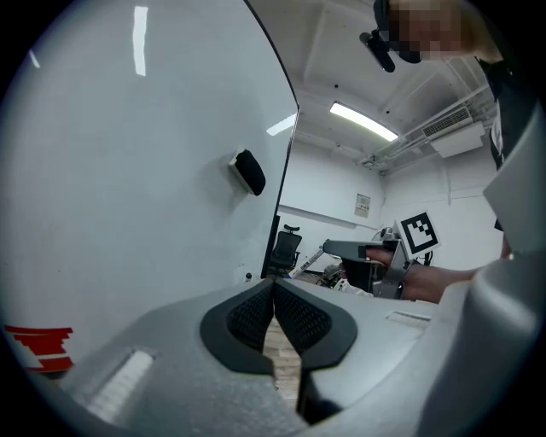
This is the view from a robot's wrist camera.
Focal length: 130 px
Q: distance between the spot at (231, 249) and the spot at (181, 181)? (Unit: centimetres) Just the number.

21.3

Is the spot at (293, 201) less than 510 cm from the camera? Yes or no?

yes

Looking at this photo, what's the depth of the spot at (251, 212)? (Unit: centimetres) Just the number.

38.4

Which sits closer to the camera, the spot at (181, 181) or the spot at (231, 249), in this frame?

spot at (181, 181)

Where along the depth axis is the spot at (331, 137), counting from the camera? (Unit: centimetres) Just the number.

259.4

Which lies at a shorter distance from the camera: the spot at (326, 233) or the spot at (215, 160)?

spot at (215, 160)

